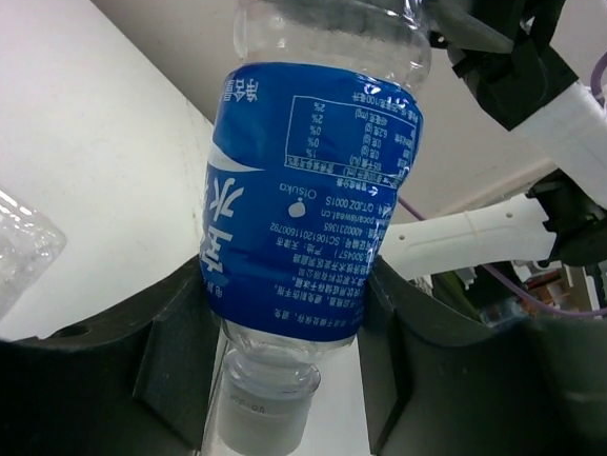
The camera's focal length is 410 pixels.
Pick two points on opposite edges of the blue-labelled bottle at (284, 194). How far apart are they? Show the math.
True span ≈ 5.2 cm
Edge pixels: (206, 180), (391, 214)
Apparent span = √((391 − 206)² + (214 − 180)²) = 188 px
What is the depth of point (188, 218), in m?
0.517
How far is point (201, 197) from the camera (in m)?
0.559
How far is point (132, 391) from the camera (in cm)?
6.9
